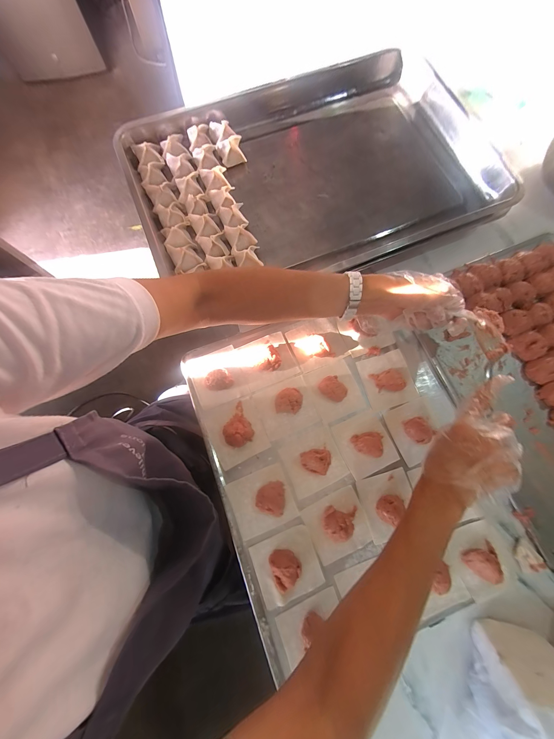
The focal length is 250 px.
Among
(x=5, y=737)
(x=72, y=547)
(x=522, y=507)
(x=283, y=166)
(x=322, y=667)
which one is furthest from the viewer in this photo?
(x=283, y=166)

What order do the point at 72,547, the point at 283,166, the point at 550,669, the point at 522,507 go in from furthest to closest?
the point at 283,166, the point at 522,507, the point at 550,669, the point at 72,547

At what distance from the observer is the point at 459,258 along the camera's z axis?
0.47 m

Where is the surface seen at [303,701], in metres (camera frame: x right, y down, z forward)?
(0.020, 0.254, 0.195)

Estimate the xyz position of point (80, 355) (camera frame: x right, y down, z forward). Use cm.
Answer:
(-14.4, -1.0, 18.7)

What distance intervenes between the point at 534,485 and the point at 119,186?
6.209ft

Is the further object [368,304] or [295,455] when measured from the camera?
[295,455]

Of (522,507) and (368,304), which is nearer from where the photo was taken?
(368,304)

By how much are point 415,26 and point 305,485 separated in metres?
1.40

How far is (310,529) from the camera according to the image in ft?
1.15

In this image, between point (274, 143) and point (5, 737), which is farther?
point (274, 143)

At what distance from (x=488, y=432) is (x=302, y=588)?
29.8cm

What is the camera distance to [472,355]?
415 mm

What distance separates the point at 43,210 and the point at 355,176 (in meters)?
1.65

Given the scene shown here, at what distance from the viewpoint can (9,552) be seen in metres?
0.15

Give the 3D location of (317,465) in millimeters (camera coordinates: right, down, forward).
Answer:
(56, 132, 350)

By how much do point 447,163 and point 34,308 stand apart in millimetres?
662

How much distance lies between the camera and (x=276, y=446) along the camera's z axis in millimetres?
376

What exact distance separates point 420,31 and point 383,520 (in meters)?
1.41

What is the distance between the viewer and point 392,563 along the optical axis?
25.0 cm

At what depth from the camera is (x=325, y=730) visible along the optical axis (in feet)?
0.59

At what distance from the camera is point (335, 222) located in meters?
0.45

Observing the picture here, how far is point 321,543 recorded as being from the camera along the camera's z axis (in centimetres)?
34.8
